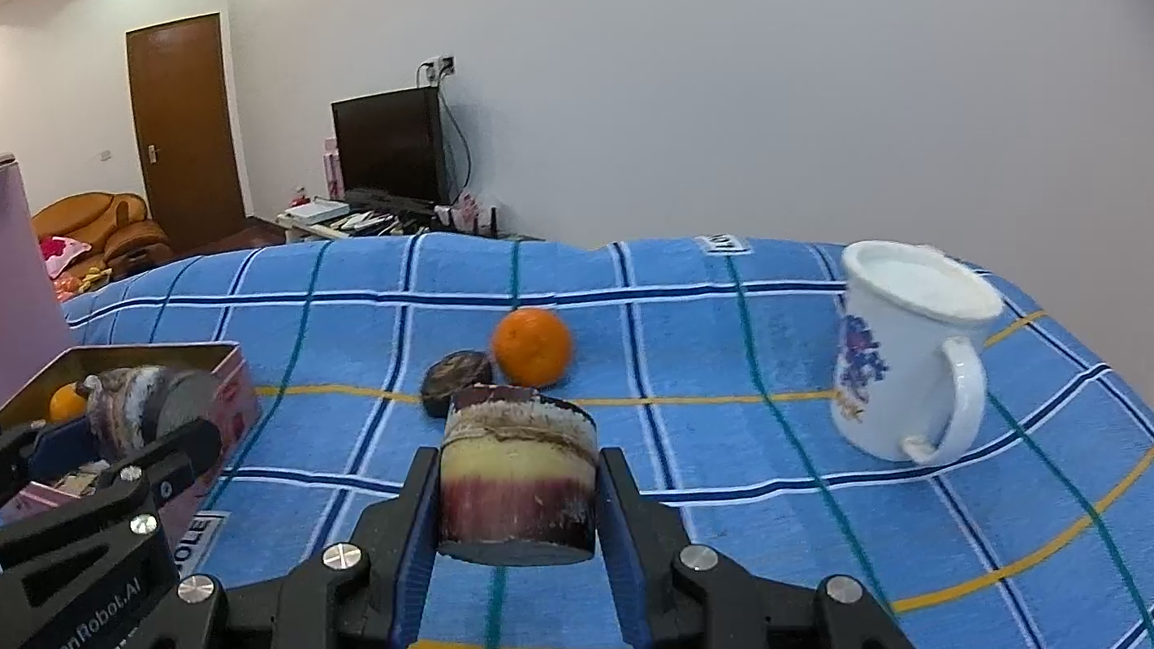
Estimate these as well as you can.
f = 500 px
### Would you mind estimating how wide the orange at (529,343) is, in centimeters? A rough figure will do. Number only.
5

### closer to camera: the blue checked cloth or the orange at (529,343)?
orange

